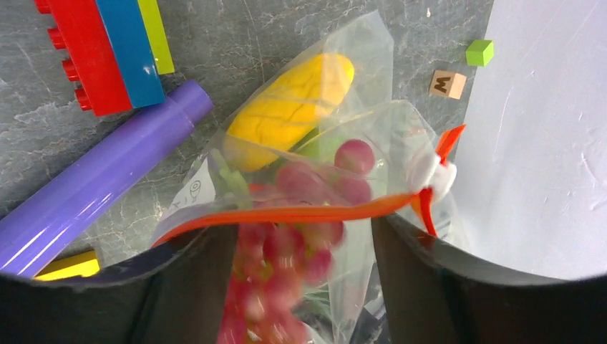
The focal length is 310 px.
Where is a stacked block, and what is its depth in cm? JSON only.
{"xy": [107, 49], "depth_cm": 16.1}
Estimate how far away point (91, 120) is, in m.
0.19
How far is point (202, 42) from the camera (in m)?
0.22
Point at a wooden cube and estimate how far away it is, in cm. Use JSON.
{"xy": [447, 84], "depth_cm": 38.4}
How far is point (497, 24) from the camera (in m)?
0.45
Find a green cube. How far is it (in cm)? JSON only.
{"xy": [479, 52], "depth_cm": 41.0}
